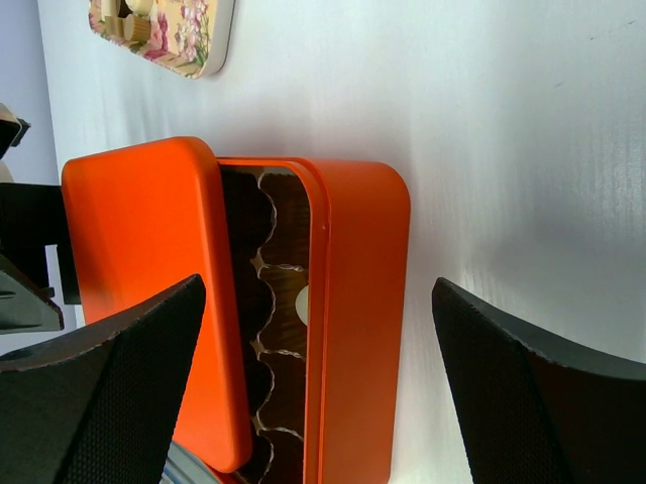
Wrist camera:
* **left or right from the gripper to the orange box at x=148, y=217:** Left.
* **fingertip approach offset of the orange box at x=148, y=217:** 5.8 centimeters.
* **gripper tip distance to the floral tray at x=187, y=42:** 26.3 centimeters.
